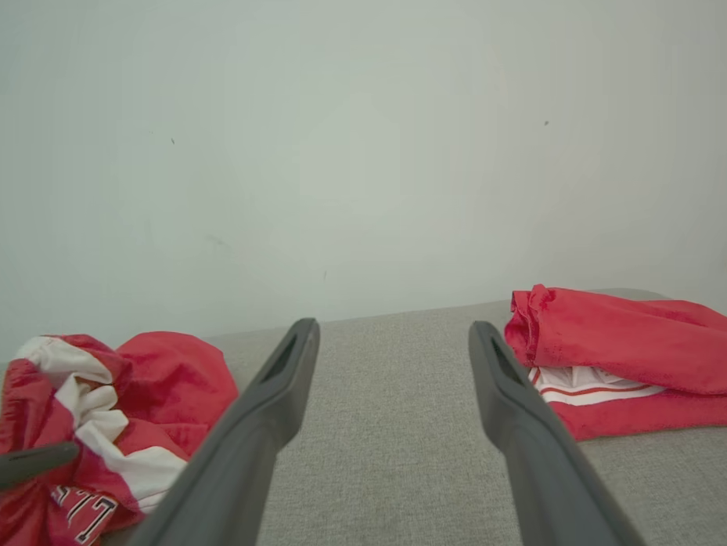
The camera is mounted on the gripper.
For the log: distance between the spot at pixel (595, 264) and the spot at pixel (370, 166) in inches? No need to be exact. 16 inches
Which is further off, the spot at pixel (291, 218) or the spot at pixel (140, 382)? The spot at pixel (291, 218)
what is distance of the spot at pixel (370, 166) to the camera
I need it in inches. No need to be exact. 24 inches
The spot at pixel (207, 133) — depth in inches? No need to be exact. 25 inches
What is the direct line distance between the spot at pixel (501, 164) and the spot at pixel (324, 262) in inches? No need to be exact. 13 inches
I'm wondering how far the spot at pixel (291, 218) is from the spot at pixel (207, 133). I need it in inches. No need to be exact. 7 inches
